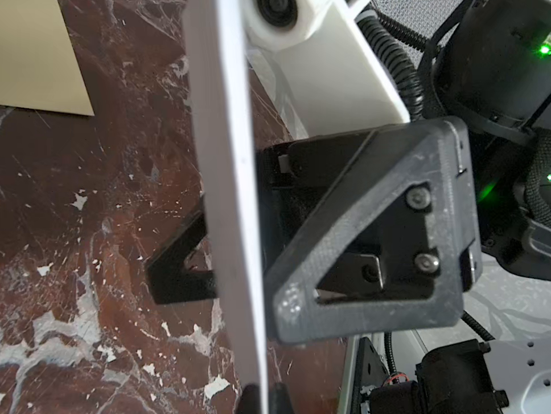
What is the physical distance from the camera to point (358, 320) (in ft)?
0.376

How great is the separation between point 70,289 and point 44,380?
46mm

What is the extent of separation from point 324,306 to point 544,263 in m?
0.170

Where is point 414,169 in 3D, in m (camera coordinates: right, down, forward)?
(0.043, -0.011, 0.120)

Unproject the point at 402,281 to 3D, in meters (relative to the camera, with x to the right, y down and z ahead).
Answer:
(0.045, 0.024, 0.138)

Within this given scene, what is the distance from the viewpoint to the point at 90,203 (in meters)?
0.257

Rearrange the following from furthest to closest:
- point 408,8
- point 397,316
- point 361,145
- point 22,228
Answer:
1. point 408,8
2. point 22,228
3. point 361,145
4. point 397,316

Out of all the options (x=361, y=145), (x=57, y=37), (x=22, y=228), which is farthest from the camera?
(x=57, y=37)

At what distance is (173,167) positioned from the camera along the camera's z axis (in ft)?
1.126

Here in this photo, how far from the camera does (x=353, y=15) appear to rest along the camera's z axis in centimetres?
14.4

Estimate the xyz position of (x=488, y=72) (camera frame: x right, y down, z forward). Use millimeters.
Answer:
(99, -59, 177)

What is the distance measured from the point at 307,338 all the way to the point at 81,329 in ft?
0.560

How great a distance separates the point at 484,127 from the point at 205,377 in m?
0.237

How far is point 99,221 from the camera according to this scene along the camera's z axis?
25.8 cm

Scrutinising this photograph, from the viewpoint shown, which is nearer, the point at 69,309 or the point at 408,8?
the point at 69,309

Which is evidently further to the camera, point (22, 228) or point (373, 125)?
point (22, 228)

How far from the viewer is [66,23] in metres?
0.296

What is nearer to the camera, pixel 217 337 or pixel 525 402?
pixel 217 337

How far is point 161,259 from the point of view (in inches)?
5.66

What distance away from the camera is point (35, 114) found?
0.245 m

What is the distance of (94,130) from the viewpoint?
281 mm

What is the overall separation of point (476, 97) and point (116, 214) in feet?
0.767

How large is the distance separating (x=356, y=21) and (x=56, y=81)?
8.71 inches
